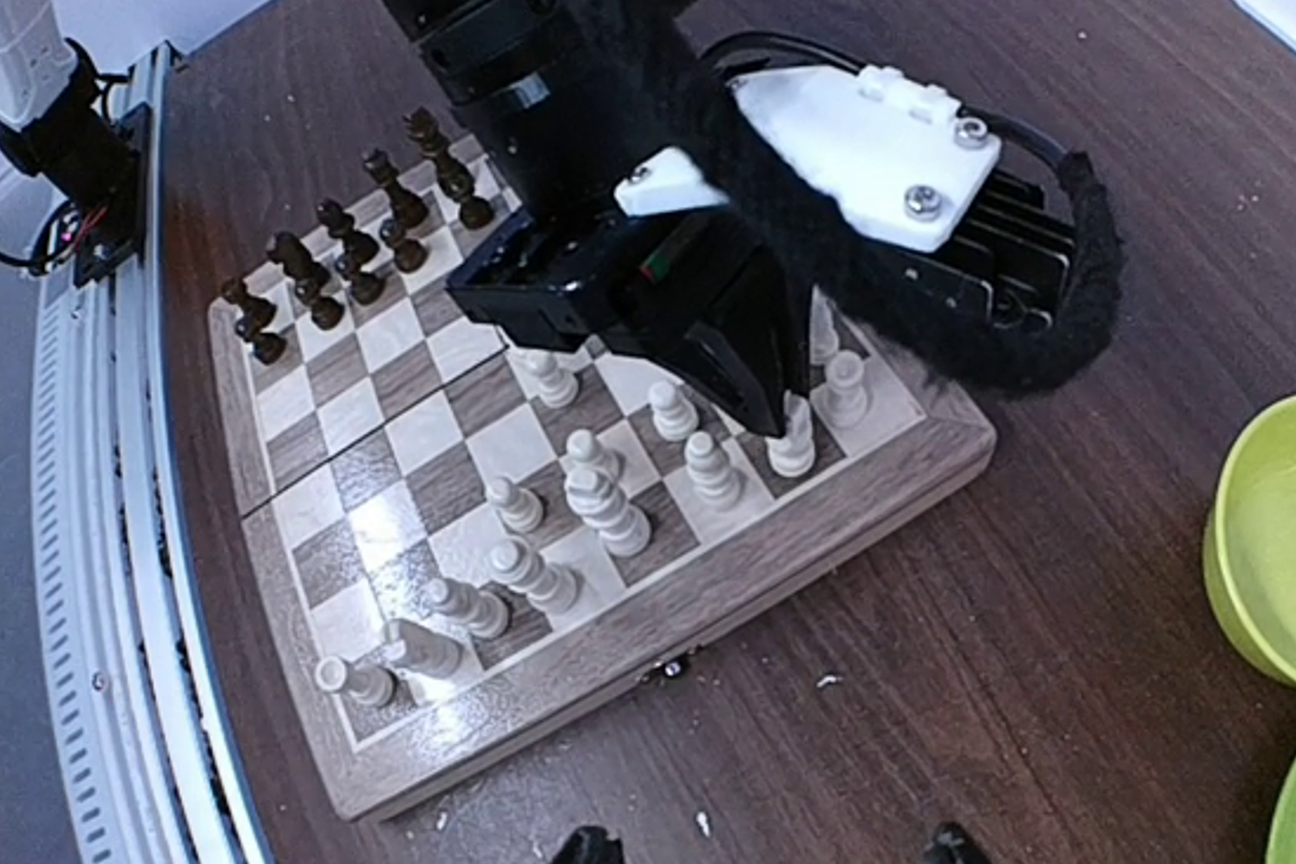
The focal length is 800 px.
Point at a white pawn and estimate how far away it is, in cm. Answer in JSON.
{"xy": [596, 499], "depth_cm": 26.8}
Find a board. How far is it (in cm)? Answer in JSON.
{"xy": [367, 440], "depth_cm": 31.5}
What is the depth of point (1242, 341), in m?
0.32
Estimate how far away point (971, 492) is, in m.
0.30
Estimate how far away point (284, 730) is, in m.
0.29
